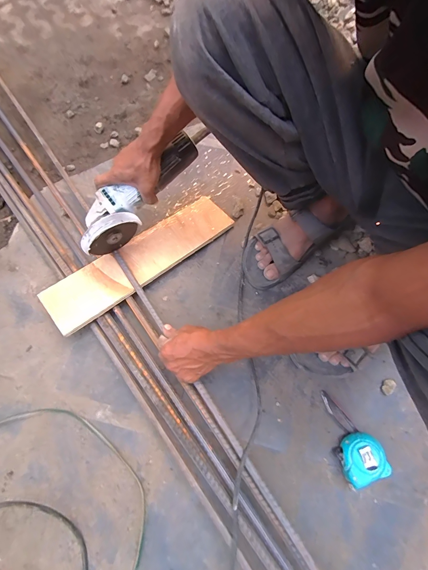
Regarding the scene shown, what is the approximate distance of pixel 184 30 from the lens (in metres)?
0.275

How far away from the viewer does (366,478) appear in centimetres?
44.1

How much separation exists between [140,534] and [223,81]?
61.8cm

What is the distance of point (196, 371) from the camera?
0.446 meters

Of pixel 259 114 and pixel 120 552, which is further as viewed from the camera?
pixel 120 552

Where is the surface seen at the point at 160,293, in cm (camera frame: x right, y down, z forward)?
(-10.9, 1.8, 60.2)

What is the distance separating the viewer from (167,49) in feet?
3.225

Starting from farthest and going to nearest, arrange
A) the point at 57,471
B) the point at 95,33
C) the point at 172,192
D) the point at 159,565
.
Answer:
the point at 95,33 → the point at 172,192 → the point at 57,471 → the point at 159,565

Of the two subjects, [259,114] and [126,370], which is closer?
[259,114]

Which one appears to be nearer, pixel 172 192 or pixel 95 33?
pixel 172 192

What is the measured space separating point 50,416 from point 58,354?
10.7 cm

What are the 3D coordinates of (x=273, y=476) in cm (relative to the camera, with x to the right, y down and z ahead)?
(9.8, 31.2, 47.0)

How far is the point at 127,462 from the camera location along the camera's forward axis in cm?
48.4

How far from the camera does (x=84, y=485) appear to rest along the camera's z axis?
0.468m

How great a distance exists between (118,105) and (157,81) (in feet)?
0.515

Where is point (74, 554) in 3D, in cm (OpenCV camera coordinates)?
(-20.8, 40.5, 43.7)

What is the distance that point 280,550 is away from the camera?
395mm

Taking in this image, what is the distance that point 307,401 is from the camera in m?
0.513

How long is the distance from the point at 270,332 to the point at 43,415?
0.436 m

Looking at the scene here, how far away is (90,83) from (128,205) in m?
0.658

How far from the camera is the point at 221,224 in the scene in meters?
0.645

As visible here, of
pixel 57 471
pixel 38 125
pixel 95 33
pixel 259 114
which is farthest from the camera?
pixel 95 33

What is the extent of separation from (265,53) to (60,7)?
49.10 inches
